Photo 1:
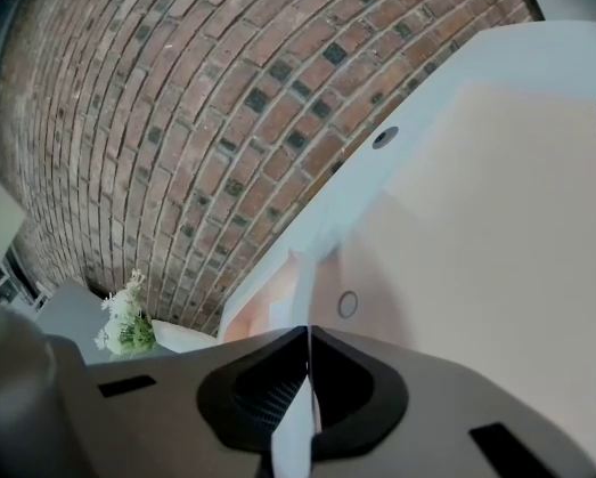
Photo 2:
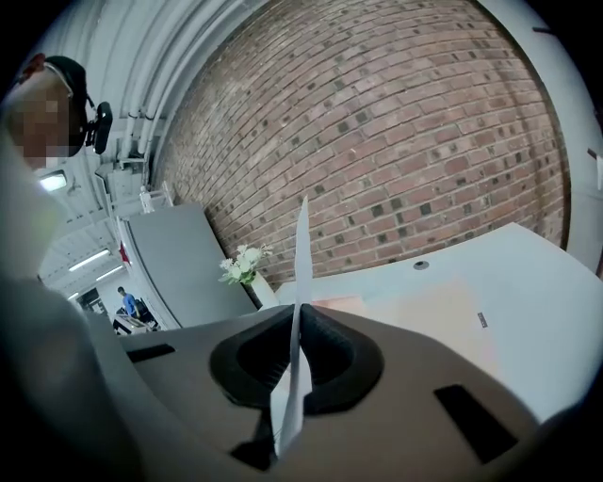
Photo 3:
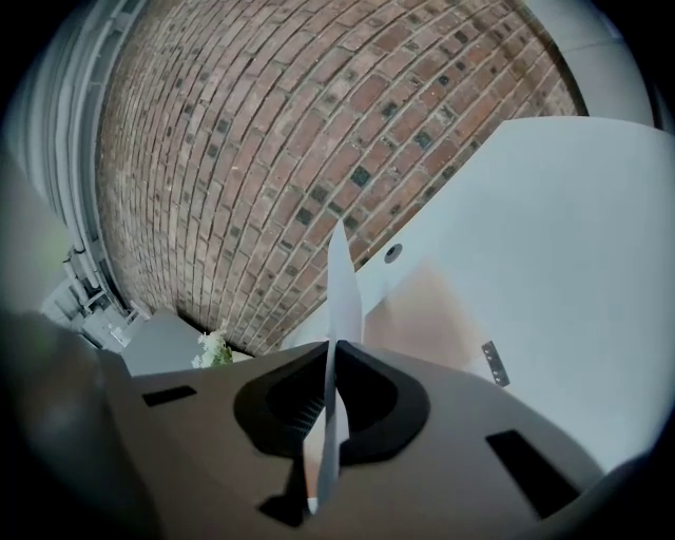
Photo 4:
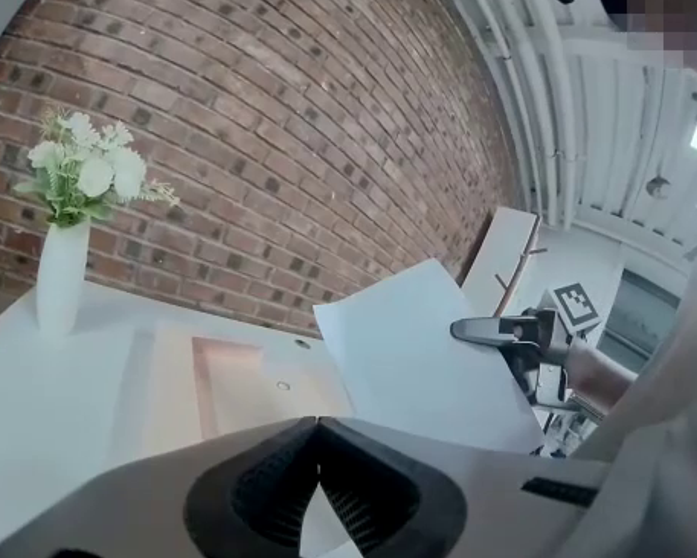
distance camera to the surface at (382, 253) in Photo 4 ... 97.6 centimetres.
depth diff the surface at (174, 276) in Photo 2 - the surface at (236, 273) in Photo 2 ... 13.9 centimetres.
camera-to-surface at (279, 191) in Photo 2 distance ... 68.1 centimetres.
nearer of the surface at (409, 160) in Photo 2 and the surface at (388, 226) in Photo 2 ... The surface at (409, 160) in Photo 2.
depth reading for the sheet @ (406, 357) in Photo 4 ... 27.9 centimetres.
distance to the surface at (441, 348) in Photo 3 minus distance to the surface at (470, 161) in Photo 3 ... -11.7 centimetres.
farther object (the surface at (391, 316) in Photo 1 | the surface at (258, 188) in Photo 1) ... The surface at (258, 188) in Photo 1.
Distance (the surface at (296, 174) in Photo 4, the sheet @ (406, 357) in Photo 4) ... 58.3 centimetres.
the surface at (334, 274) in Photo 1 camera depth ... 21.0 centimetres.
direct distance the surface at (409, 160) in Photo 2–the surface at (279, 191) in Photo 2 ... 57.5 centimetres.
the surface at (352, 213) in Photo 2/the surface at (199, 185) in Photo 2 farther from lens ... The surface at (199, 185) in Photo 2.
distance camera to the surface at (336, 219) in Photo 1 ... 27.7 centimetres.
